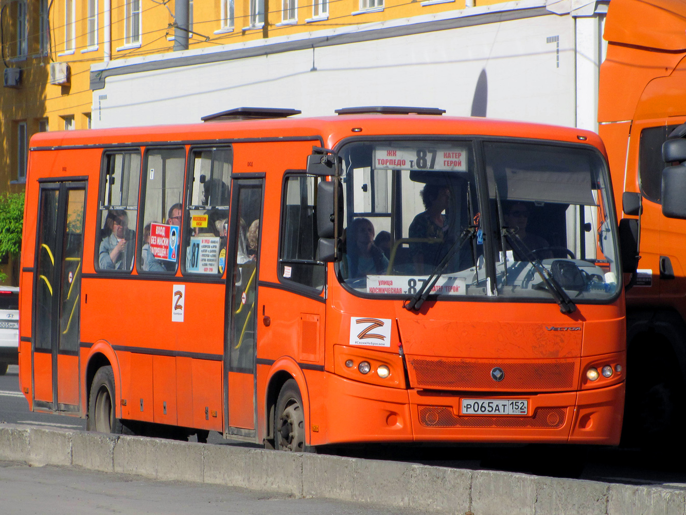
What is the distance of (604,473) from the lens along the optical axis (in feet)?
68.3

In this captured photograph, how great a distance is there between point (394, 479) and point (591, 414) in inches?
97.3

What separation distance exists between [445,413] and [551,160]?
2346 mm

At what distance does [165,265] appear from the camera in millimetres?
21770

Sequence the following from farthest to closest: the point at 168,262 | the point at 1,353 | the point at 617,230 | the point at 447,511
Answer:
the point at 1,353 > the point at 168,262 > the point at 617,230 > the point at 447,511

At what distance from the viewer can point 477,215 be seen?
17373mm

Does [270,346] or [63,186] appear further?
[63,186]

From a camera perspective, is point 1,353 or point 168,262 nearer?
point 168,262

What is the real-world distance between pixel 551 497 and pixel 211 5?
55.2 metres

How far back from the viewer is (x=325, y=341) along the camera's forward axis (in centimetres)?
1717

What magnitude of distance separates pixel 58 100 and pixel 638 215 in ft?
197

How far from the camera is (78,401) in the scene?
23.9 meters

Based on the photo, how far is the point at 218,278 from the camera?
66.8 feet

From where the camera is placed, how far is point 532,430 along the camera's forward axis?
16950 mm

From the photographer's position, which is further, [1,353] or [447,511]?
[1,353]

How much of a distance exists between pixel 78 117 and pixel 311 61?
48.4 meters

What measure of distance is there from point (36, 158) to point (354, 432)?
9.91 metres

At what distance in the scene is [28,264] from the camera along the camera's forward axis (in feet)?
84.4

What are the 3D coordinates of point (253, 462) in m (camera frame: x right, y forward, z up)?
(-0.59, 16.97, -1.37)

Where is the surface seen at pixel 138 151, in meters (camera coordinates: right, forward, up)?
(-1.84, 22.83, 0.95)

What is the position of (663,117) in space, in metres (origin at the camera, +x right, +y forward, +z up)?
(2.59, 20.54, 1.13)

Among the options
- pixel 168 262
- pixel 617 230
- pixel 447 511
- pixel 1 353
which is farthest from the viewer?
pixel 1 353

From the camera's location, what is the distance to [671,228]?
2017 cm
